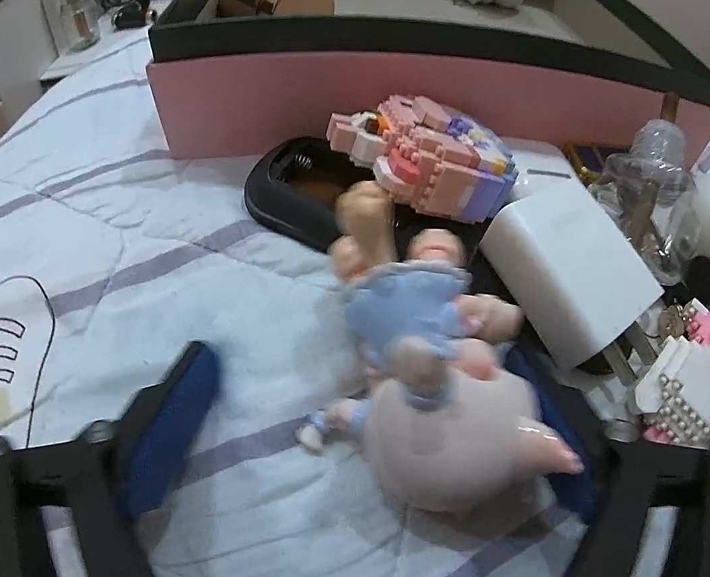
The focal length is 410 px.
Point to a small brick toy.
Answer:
(695, 378)

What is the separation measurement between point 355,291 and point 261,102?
8.5 cm

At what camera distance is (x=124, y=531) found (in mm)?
50

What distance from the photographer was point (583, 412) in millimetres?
77

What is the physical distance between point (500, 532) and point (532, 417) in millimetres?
41

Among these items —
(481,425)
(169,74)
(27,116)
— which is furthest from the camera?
(27,116)

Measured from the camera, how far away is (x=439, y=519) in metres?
0.095

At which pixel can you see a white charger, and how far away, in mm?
(568, 271), 102 mm

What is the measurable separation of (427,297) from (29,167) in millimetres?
189

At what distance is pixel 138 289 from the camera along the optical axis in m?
0.122

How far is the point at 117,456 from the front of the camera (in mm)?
67

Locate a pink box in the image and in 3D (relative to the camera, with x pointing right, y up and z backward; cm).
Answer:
(437,91), at (3.1, 7.3, -14.1)

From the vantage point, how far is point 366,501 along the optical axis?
97 millimetres

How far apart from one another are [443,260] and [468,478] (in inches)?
2.12

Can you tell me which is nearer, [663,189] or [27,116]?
[663,189]

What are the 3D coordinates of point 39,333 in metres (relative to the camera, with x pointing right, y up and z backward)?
(-0.105, -0.019, -0.109)

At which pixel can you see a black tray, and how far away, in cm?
[292,190], 13.5 cm

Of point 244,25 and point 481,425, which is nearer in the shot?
point 481,425

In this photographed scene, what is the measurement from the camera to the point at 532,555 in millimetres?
89

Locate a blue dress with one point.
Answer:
(406, 311)

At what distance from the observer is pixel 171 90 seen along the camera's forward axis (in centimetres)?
13.0

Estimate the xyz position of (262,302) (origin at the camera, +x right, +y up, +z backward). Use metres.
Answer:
(-0.028, -0.005, -0.125)
